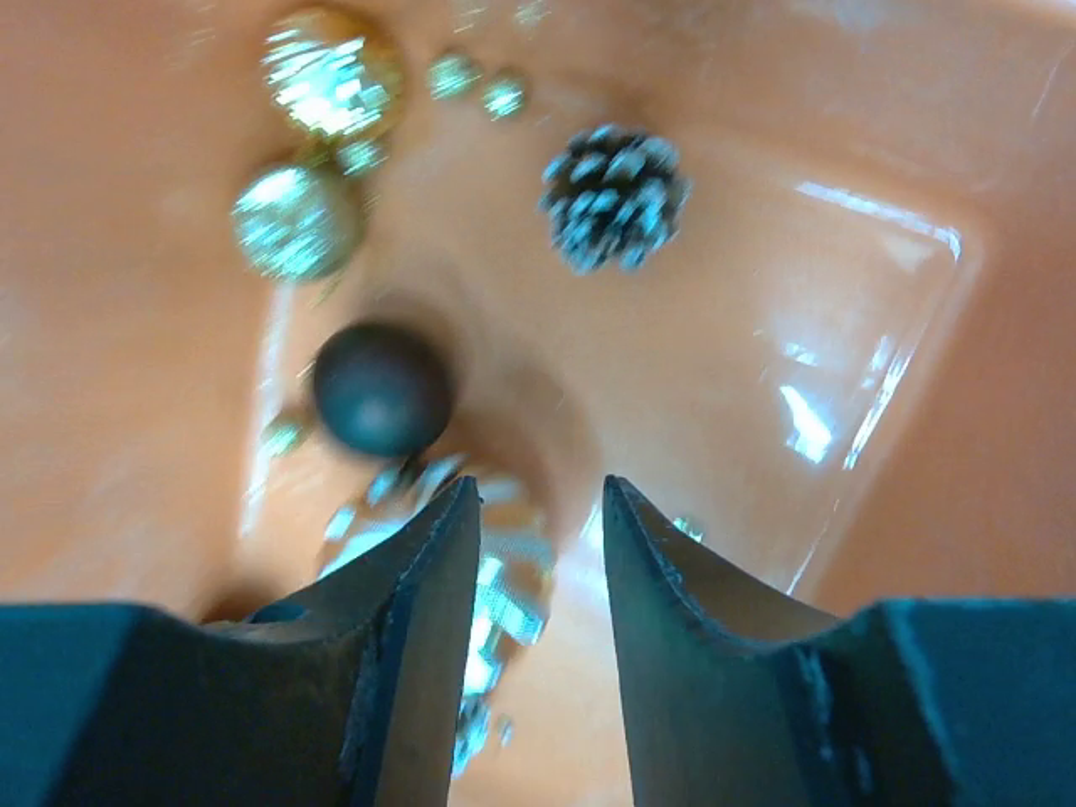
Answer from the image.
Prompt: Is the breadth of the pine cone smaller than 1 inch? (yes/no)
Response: No

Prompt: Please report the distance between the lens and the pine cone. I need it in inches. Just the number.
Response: 6.7

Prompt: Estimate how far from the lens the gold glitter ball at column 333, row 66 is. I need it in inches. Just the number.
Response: 7.3

